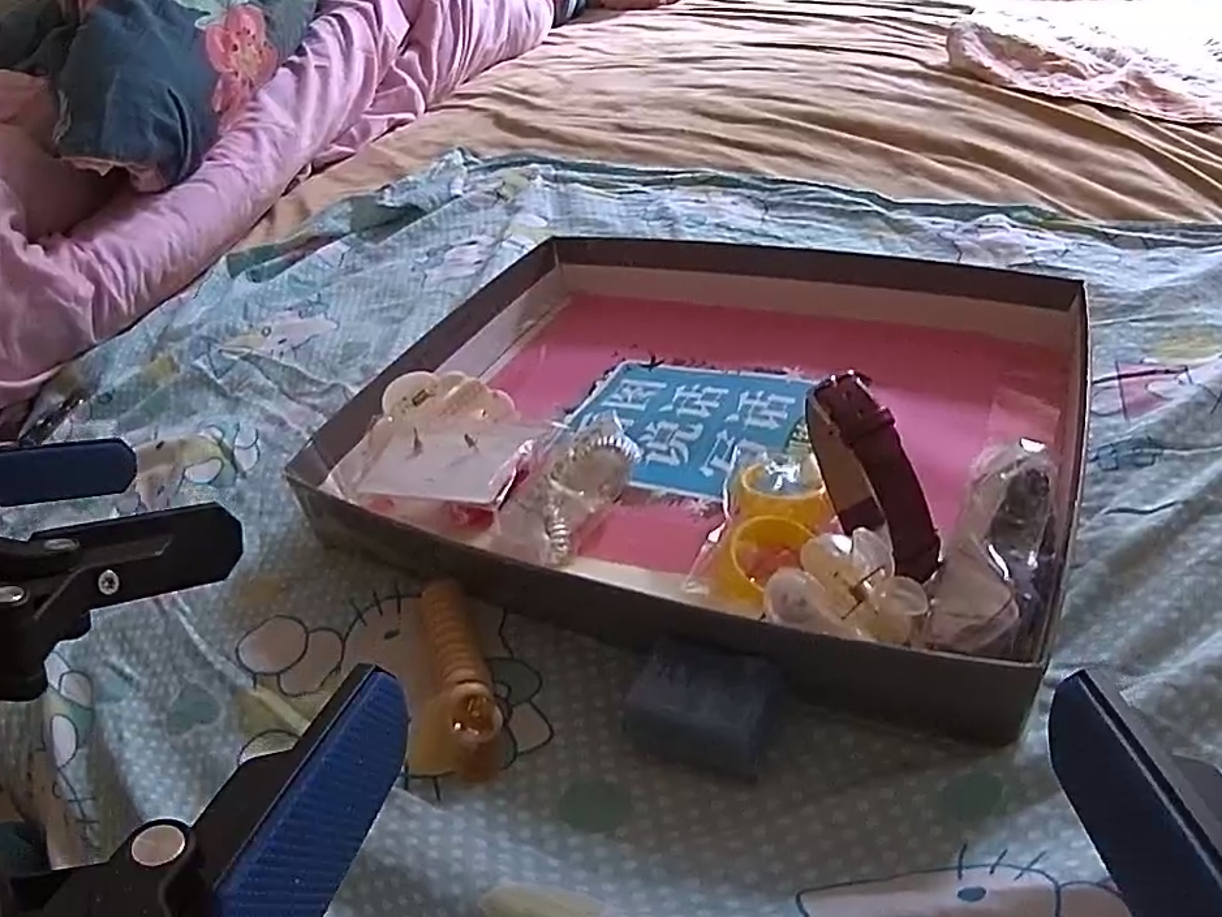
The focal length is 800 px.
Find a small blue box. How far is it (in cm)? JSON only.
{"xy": [706, 707], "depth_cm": 22.2}
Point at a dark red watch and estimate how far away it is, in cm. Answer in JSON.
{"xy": [873, 473], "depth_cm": 23.7}
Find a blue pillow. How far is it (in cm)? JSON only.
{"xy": [163, 30], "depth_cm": 50.4}
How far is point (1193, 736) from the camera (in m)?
0.203
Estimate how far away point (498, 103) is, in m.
0.935
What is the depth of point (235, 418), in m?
0.431
